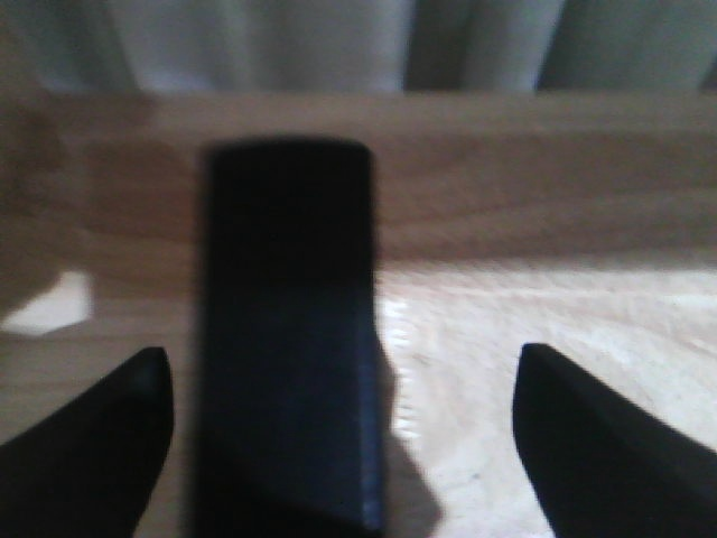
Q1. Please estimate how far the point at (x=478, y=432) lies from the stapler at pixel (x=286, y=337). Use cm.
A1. around 8.8 centimeters

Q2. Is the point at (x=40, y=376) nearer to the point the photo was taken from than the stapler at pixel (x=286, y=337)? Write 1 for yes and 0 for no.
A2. 0

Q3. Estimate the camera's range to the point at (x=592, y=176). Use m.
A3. around 0.227 meters

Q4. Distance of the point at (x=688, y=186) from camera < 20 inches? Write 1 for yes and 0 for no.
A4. 1

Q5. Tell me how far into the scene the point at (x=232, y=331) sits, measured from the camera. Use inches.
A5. around 4.7 inches

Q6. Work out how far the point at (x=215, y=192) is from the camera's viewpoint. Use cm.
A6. around 13.6 centimeters

